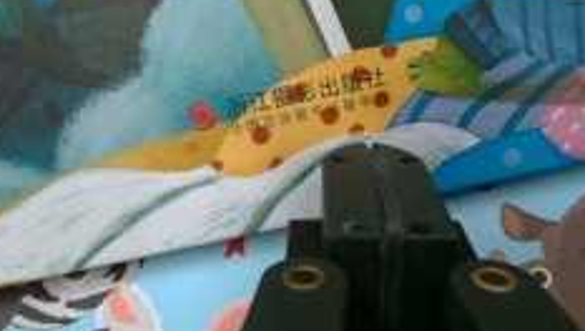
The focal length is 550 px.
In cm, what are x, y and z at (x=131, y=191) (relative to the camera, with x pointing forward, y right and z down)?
(10.4, -3.0, 0.5)

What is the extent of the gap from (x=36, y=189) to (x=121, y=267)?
2.2cm

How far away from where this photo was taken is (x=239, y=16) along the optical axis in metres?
0.102

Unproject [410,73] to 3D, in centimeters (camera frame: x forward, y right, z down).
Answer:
(10.1, 2.2, -1.7)

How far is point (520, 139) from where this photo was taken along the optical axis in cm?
10.0

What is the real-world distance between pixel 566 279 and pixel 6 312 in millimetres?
106

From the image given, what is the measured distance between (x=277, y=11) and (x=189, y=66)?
0.020 metres

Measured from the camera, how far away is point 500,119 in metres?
0.100

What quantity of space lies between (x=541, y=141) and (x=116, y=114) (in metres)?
0.080

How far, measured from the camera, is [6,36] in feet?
0.346

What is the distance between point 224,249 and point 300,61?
0.124ft

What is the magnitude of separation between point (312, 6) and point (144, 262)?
2.24 inches

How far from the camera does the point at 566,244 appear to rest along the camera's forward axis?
0.104m

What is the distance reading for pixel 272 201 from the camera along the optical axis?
0.102m

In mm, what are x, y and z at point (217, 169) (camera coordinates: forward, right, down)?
(103, -14, 1)

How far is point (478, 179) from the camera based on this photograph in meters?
0.101

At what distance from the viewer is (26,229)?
104 millimetres

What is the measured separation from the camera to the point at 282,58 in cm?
10.3
